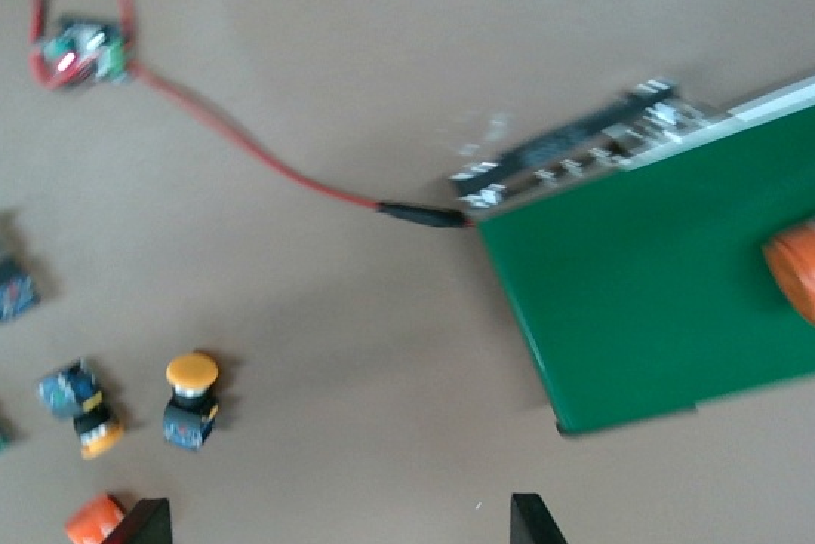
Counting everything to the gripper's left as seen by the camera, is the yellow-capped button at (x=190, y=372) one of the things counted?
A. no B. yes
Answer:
B.
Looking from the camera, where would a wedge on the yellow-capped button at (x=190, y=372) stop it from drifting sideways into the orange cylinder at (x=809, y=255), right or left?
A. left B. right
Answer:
B.
